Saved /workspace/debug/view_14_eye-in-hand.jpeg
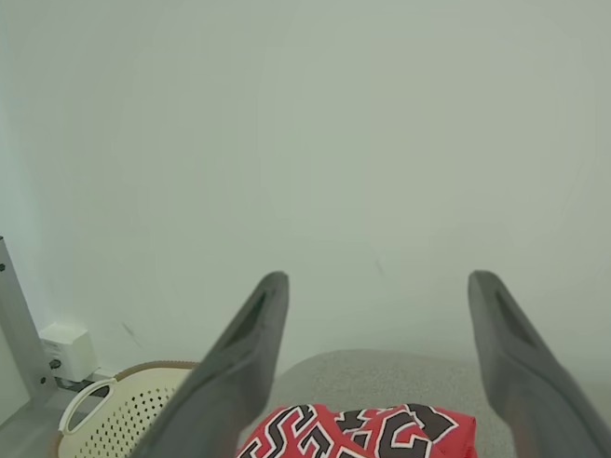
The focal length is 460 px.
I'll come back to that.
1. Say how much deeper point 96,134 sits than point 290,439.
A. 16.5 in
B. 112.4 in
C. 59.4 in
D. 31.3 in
A.
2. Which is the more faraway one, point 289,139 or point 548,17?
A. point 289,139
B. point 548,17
A.
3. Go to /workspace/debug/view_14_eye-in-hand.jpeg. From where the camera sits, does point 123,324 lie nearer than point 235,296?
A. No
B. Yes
A.
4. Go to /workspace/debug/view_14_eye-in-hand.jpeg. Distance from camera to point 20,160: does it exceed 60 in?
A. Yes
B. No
B.
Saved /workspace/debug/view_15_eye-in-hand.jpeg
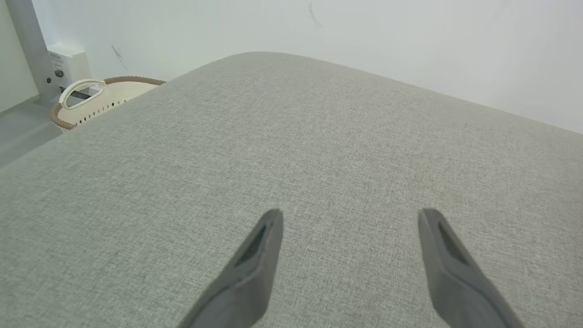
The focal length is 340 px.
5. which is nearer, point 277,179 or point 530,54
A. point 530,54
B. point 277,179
B.
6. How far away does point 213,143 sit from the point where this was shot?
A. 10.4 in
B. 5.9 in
A.
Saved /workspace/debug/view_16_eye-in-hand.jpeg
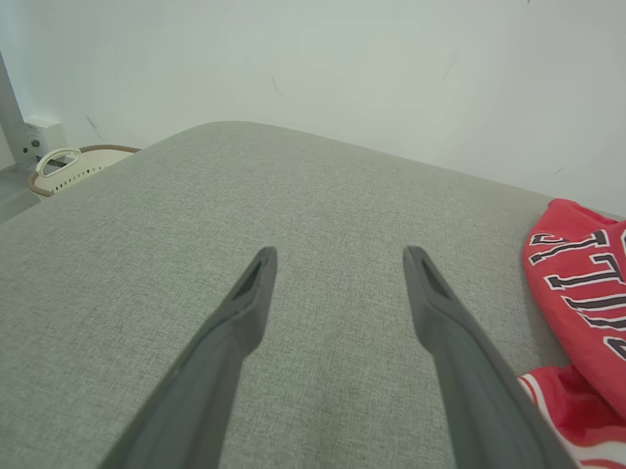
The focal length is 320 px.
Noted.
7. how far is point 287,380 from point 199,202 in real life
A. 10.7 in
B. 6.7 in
B.
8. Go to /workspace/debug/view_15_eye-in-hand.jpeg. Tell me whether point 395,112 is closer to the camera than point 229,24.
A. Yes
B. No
A.
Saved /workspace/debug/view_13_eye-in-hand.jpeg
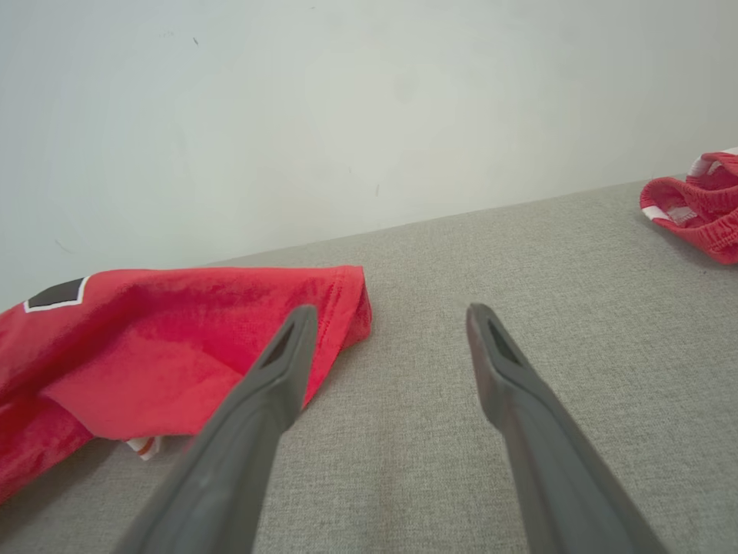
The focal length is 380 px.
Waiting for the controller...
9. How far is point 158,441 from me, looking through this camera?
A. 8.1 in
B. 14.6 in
A.
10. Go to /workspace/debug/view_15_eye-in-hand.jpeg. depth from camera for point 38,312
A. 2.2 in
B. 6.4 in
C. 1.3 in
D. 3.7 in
B.
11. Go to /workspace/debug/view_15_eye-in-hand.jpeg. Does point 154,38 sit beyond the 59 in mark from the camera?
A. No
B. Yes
A.
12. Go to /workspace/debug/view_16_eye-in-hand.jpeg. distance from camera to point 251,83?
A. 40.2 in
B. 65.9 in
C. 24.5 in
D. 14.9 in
C.
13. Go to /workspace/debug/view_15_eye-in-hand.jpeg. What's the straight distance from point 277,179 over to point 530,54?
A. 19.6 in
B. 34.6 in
A.
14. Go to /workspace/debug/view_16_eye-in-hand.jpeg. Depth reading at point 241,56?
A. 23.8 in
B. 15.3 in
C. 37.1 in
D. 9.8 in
A.
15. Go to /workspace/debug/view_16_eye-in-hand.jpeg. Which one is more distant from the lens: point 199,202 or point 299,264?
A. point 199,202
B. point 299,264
A.
